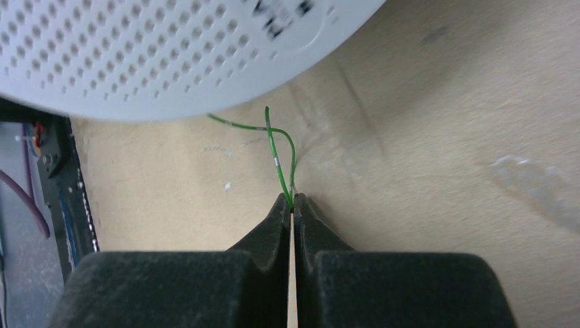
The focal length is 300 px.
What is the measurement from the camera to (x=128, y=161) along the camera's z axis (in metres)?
0.270

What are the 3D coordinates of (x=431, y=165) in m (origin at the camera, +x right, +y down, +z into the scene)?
(0.054, -0.001, 0.116)

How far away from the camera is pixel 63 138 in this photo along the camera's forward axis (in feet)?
1.169

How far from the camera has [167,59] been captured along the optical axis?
7.9 cm

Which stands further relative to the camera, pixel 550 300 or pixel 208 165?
pixel 208 165

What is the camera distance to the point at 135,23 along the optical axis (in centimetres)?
7.4

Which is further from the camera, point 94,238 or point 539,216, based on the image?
point 94,238

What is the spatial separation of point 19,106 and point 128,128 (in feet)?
0.666

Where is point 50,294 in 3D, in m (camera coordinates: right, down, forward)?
(-0.345, 0.177, 0.413)

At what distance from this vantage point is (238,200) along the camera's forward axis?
7.25 inches

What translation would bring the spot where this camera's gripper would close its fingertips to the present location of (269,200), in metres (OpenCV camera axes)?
(-0.013, 0.003, 0.019)

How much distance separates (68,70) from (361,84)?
10.6 centimetres

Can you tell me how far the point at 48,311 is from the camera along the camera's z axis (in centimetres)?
42.4

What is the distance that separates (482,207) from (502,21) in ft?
0.213

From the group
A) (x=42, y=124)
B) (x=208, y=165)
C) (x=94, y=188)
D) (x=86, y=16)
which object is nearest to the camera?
(x=86, y=16)

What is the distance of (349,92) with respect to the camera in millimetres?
136

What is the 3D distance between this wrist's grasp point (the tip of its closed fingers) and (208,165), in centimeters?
7.8

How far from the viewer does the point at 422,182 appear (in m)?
0.119

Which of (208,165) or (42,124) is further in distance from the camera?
(42,124)

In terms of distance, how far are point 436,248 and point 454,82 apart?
0.064 meters

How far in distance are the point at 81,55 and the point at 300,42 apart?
0.193 ft

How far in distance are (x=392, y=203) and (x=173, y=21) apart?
0.339ft

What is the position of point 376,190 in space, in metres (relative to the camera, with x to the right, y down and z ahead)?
(0.036, 0.010, 0.131)

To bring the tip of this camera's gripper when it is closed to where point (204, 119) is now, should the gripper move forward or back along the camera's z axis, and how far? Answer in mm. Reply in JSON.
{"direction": "forward", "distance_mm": 51}

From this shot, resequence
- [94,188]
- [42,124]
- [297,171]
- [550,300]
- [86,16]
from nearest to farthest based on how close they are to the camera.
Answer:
[86,16] → [550,300] → [297,171] → [94,188] → [42,124]

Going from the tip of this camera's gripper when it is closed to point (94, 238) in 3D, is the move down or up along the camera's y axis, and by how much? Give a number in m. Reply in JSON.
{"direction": "down", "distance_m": 0.062}

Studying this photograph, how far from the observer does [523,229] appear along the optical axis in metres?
0.100
